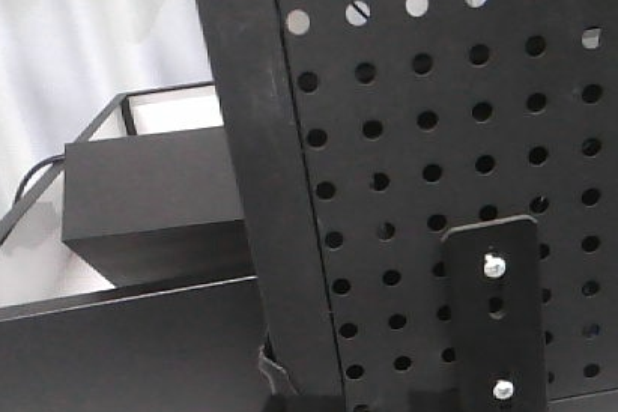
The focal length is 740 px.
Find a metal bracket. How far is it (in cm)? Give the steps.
Position in the image: (490, 256)
Edges: (454, 344), (542, 337)
Span in the image = sqrt((542 - 454)**2 + (344 - 337)**2) = 88 px
Physical span ~ 2.9 cm
Distance from the camera = focal length * physical span / span in the image = 740 * 2.9 / 88 = 24.4 cm
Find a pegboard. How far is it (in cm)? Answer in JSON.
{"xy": [484, 72], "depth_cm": 20.8}
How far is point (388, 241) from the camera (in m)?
0.226
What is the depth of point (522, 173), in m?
0.222
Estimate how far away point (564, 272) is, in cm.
23.7
